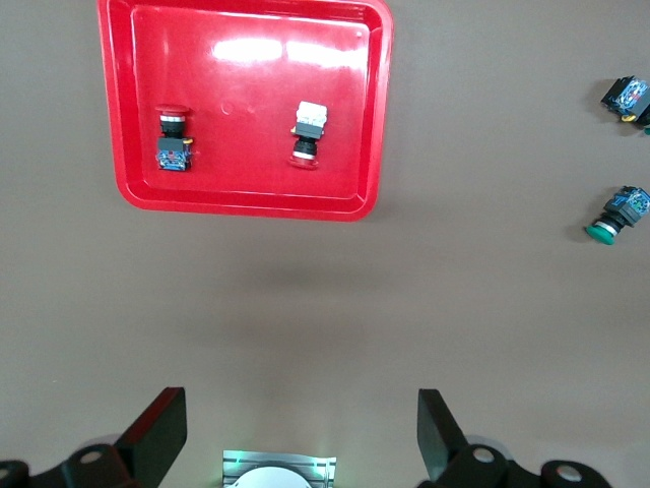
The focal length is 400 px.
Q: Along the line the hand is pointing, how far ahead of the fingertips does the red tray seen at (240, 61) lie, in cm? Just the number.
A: 34.0
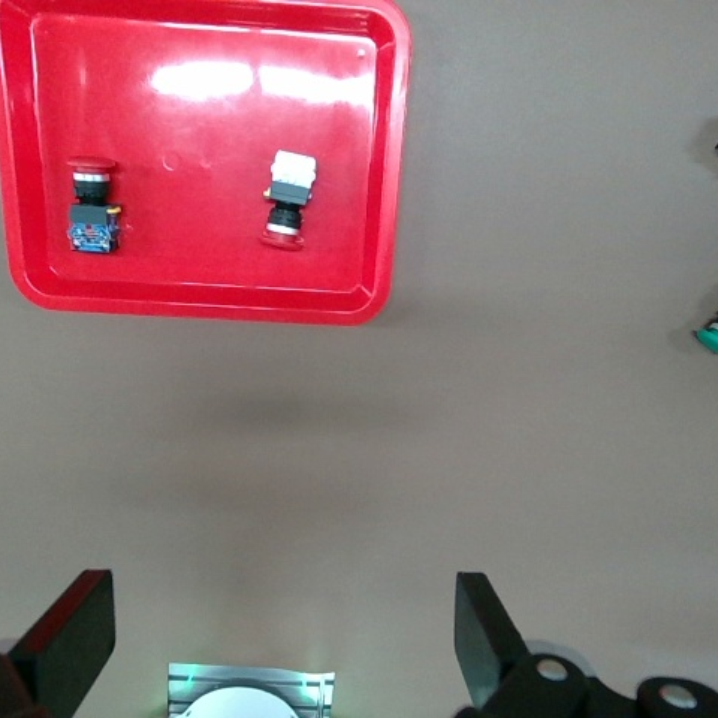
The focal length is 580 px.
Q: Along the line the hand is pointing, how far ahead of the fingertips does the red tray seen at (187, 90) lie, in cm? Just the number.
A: 34.6
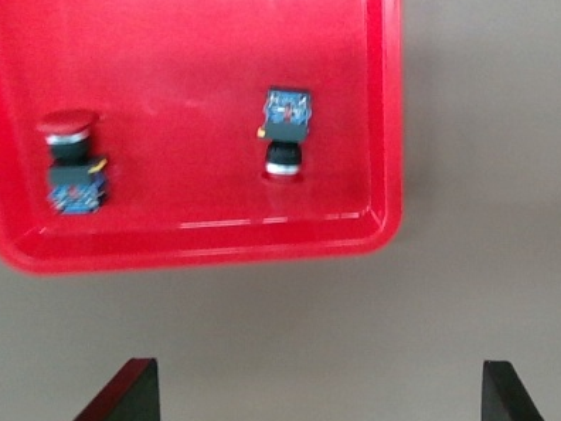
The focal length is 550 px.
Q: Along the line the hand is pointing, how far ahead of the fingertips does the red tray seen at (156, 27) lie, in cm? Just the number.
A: 27.2
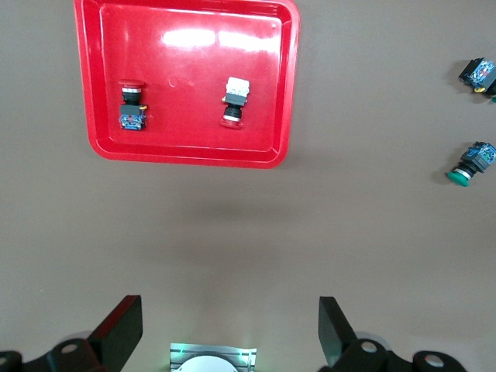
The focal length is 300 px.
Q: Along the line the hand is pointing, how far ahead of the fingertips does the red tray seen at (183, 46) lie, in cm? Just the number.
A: 34.0
